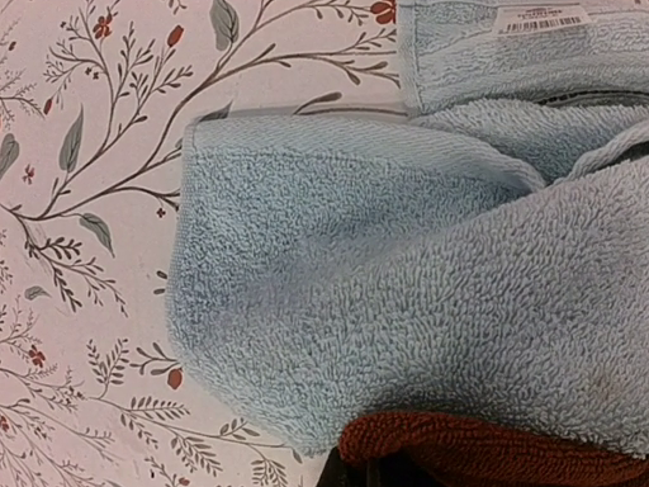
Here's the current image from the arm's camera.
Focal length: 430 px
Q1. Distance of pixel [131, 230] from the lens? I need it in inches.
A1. 7.1 in.

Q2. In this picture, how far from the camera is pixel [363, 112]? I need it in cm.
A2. 15.0 cm.

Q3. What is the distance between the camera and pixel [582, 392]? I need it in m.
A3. 0.074 m.

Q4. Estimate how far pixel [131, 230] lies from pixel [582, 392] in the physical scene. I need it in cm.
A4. 17.8 cm.

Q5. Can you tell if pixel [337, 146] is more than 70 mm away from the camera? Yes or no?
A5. Yes.

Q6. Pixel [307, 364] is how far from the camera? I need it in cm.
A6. 11.0 cm.

